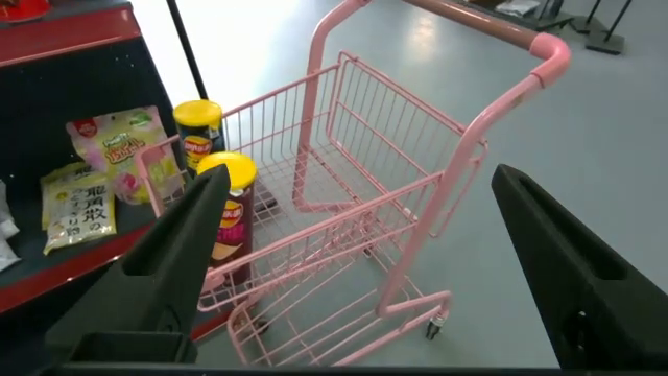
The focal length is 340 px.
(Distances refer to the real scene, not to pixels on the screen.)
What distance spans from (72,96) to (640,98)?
279.1 centimetres

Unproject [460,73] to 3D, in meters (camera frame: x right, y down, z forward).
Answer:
(0.837, -0.765, 2.229)

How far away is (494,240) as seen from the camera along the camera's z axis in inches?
53.29

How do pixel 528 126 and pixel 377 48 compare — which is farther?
pixel 377 48

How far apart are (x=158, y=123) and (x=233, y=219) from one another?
40.0cm

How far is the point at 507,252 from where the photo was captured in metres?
1.316

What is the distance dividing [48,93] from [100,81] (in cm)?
10.1

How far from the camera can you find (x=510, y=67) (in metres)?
2.288

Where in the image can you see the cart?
[419,157]

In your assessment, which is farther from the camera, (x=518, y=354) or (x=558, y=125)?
(x=558, y=125)

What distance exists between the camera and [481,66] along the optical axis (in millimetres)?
2291

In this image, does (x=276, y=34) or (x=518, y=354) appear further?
(x=276, y=34)

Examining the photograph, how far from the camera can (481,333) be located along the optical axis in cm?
113.7

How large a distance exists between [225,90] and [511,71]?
186.6 cm

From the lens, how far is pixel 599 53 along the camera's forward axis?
96.14 inches

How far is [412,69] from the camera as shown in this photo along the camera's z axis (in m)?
2.250

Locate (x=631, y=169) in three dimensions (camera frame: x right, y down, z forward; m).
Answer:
(1.446, -0.103, 1.648)

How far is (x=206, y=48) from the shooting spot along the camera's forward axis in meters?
2.440
